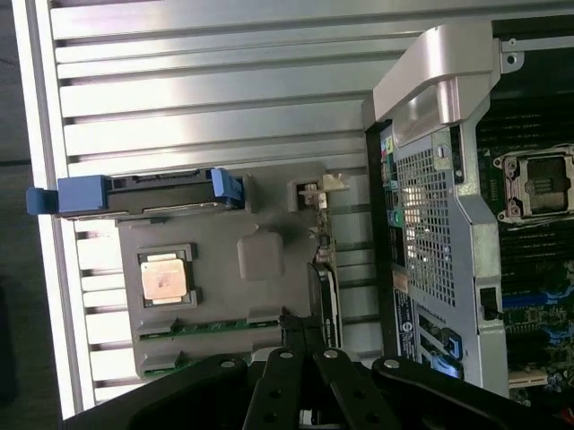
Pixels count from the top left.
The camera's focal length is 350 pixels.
Can you measure the holder located at (261, 254) to pixel (465, 321)?
Answer: About 13.8cm
Compared with the chip located at (166, 279), is the holder located at (261, 254) closer to the camera? (Y/N)
Answer: Y
Can you tell how far the card located at (326, 301) is from the camera?
Answer: About 29.6cm
Please report the distance between the lens and pixel (21, 349).
Answer: About 121.6cm
Which of these is closer to the viewer: pixel (30, 313) or pixel (55, 89)?
Answer: Pixel (55, 89)
How far off is pixel (317, 68) from whoever took this picture?
Answer: About 37.2cm
Nearer to camera: pixel (130, 270), or pixel (465, 321)?
Answer: Pixel (465, 321)
